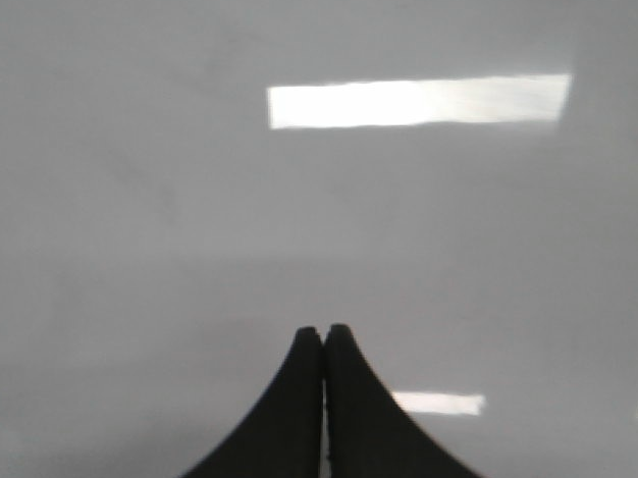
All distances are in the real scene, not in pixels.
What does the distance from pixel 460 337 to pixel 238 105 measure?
11.6 cm

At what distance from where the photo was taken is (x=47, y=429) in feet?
0.554

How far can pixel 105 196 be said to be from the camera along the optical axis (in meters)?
0.185

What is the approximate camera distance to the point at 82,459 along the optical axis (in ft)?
0.546

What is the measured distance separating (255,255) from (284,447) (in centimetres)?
11.1

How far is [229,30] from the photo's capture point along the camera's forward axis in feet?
0.645

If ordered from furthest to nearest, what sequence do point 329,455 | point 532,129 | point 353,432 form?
point 532,129 → point 329,455 → point 353,432

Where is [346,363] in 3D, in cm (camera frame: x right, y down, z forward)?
(0.5, 2.3, 9.4)

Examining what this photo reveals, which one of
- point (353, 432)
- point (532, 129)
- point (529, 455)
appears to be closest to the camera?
point (353, 432)

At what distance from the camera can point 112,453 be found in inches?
6.54

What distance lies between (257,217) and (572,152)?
114mm

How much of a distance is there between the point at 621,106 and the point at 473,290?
0.087m

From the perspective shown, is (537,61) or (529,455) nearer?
(529,455)

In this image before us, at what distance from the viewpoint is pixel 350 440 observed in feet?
0.231

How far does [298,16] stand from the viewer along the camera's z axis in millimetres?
196

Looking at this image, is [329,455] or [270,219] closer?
[329,455]

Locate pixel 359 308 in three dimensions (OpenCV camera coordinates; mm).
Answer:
(14, 24, 170)

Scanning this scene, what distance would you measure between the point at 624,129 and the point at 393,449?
0.162 meters

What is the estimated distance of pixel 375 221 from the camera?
17.6 centimetres

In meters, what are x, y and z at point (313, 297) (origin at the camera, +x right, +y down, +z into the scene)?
(-0.002, 0.020, 0.172)

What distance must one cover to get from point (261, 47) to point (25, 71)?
0.094 m

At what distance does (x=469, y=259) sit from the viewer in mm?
171

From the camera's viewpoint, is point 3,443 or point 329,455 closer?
point 329,455
